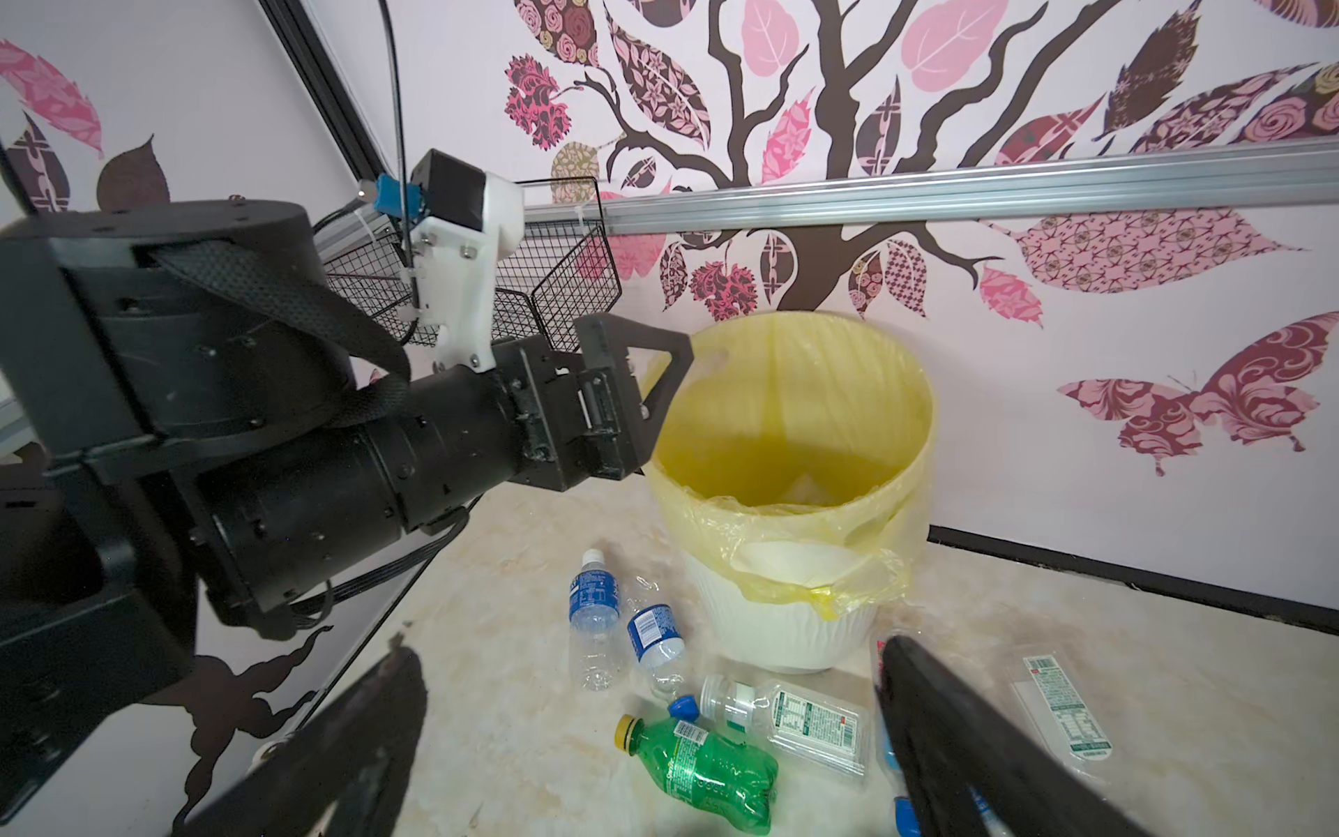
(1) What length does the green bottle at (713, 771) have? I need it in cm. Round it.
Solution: About 16 cm
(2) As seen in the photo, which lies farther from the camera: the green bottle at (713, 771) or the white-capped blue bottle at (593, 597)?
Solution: The white-capped blue bottle
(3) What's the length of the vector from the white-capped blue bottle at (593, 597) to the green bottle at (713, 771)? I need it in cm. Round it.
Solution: About 22 cm
